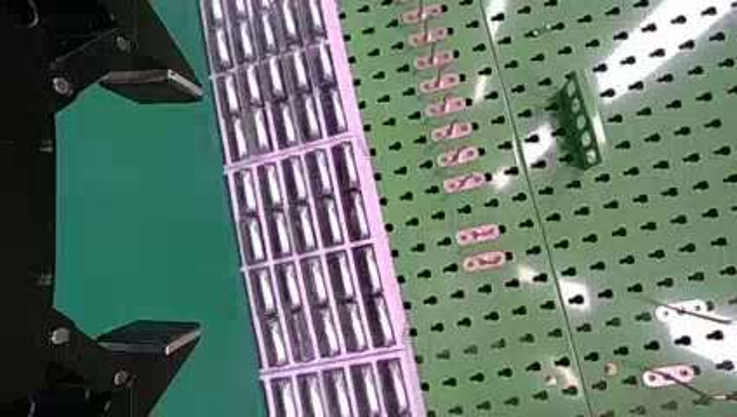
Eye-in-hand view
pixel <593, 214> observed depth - 66.3 centimetres.
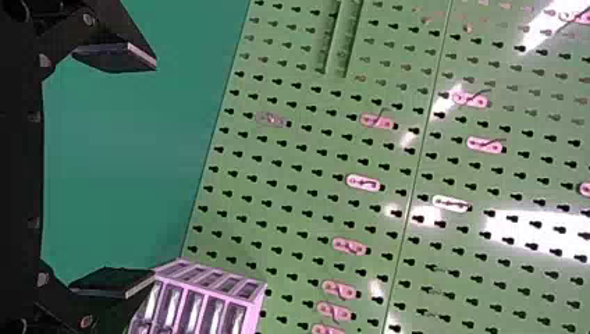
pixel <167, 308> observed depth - 55.7 centimetres.
